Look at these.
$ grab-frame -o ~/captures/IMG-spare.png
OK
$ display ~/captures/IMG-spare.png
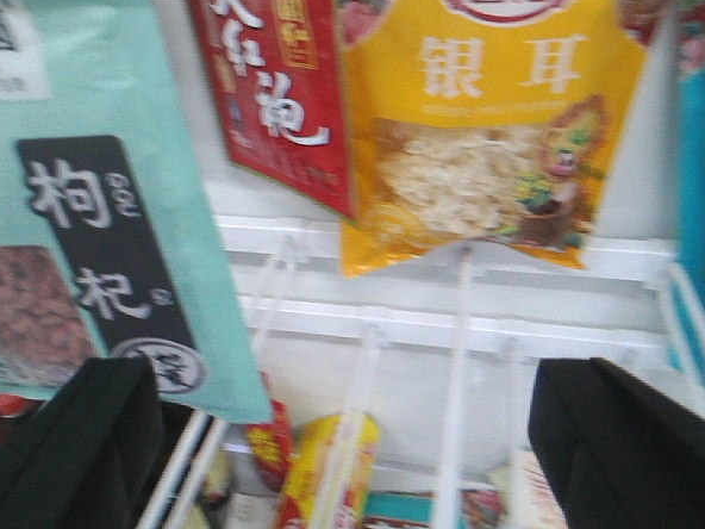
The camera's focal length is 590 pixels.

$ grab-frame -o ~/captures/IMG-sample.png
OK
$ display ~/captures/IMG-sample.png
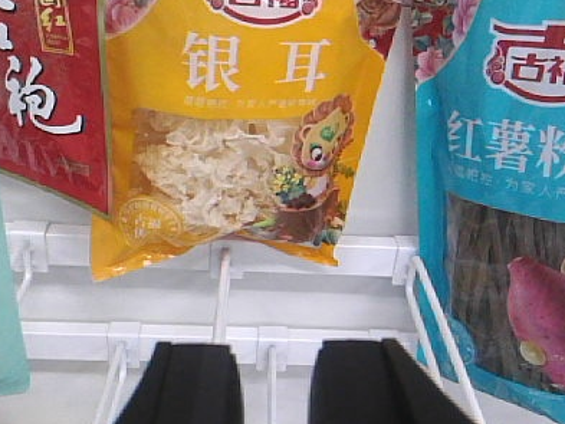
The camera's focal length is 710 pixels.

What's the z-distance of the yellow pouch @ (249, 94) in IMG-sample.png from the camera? 41.7 cm
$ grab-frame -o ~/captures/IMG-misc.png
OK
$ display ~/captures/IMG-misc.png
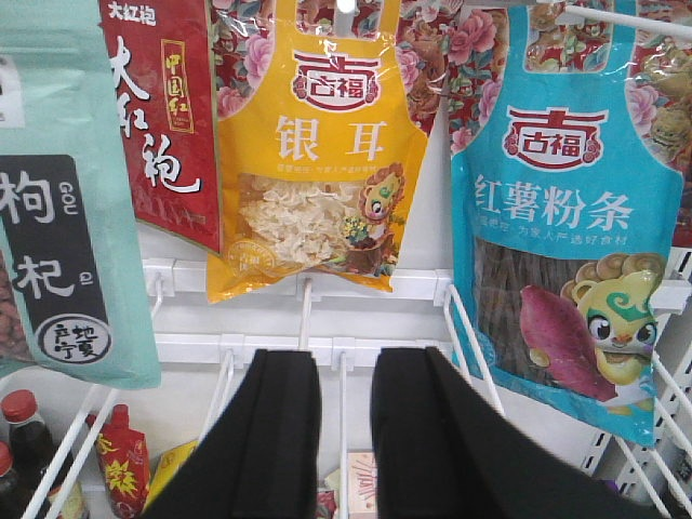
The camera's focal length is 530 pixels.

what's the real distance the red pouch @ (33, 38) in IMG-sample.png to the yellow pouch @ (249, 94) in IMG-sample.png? 12.6 cm
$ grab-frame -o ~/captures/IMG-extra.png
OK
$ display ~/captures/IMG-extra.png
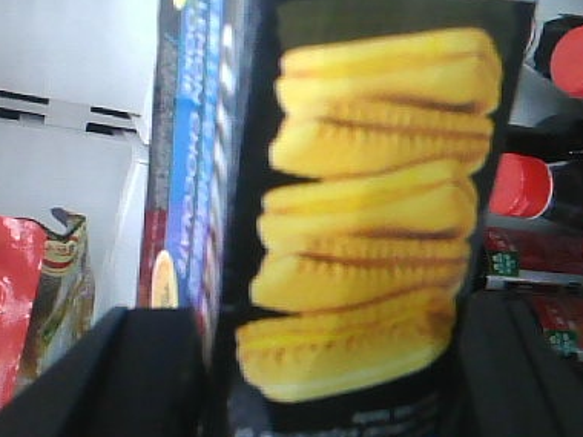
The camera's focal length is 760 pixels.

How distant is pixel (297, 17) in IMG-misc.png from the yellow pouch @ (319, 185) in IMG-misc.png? 12.5 cm
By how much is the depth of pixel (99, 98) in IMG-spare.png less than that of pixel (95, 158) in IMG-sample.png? 27.8 cm
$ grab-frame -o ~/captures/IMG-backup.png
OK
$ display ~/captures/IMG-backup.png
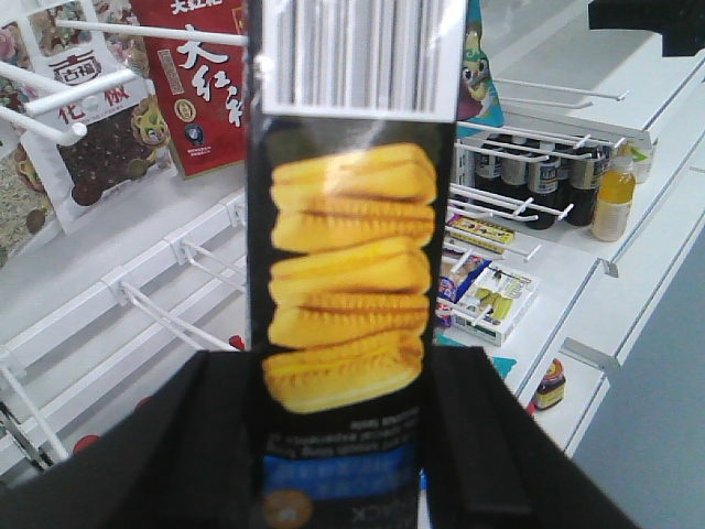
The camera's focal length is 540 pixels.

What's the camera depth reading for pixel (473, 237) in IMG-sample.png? 48.3 cm
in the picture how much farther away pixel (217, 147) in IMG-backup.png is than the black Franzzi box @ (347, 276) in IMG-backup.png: 52.6 cm
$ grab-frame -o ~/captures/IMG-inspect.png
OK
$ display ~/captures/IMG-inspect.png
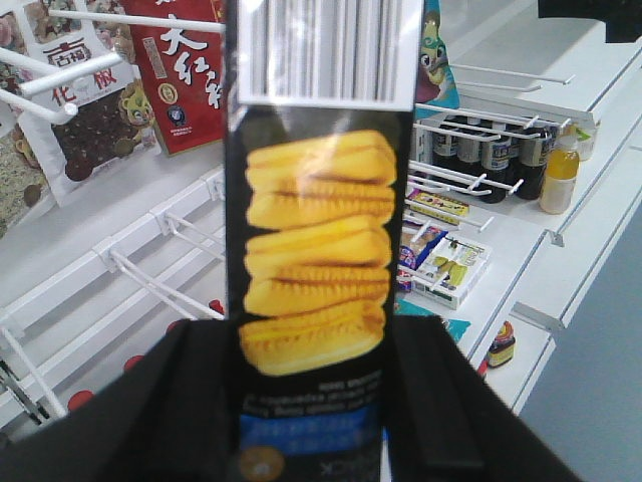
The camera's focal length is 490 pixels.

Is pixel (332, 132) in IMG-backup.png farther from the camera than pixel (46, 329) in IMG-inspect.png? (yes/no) No
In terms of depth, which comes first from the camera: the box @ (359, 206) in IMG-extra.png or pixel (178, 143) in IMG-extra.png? The box @ (359, 206) in IMG-extra.png
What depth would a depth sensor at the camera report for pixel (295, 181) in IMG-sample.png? 46.3 cm
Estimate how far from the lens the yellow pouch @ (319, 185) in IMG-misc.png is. 43.2 cm
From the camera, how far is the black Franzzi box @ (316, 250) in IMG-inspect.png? 8.9 cm
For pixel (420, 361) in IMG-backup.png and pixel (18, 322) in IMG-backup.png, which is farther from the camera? Pixel (18, 322) in IMG-backup.png
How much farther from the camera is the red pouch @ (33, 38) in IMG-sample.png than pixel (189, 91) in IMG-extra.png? 30.5 cm
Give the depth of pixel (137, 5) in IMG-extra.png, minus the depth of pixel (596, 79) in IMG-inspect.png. -62.6 cm
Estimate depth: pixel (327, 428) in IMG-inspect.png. 9.7 cm
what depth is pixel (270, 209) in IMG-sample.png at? 46.8 cm
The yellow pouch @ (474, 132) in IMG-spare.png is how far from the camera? 34.8 cm
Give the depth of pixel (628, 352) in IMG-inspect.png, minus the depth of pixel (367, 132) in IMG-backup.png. 123.1 cm
